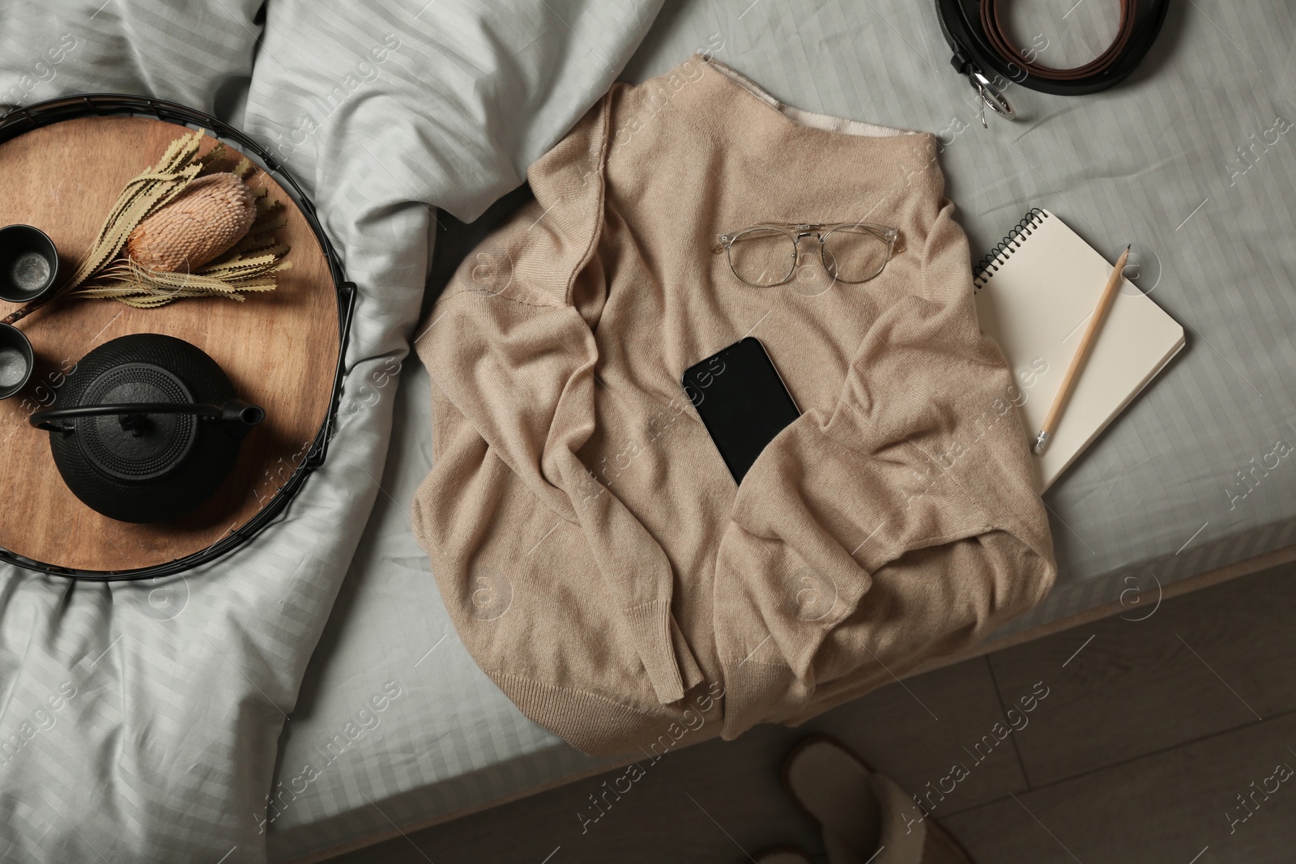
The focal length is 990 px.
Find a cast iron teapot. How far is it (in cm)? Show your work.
Pixel: (146, 427)
Edges: (49, 444), (259, 408)
Apparent size = √((259 - 49)² + (444 - 408)²) = 213 px
Physical size ≈ 13.8 cm
Depth = focal length × physical size / apparent size = 990 × 13.8 / 213 = 64.1 cm
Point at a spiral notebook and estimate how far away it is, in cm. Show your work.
Pixel: (1054, 324)
Edges: (1025, 215), (1103, 427)
Apparent size = √((1103 - 1025)² + (427 - 215)²) = 226 px
Physical size ≈ 18.0 cm
Depth = focal length × physical size / apparent size = 990 × 18.0 / 226 = 78.8 cm
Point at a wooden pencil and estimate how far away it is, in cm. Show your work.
Pixel: (1081, 352)
Edges: (1037, 453), (1127, 246)
Apparent size = √((1127 - 1037)² + (453 - 246)²) = 226 px
Physical size ≈ 17.6 cm
Depth = focal length × physical size / apparent size = 990 × 17.6 / 226 = 77.1 cm
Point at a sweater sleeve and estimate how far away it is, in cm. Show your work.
Pixel: (554, 388)
Edges: (533, 170), (658, 699)
Apparent size = √((658 - 533)² + (699 - 170)²) = 544 px
Physical size ≈ 41.2 cm
Depth = focal length × physical size / apparent size = 990 × 41.2 / 544 = 75.0 cm
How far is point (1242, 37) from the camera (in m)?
0.821
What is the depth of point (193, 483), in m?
0.651
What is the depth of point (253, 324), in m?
0.714
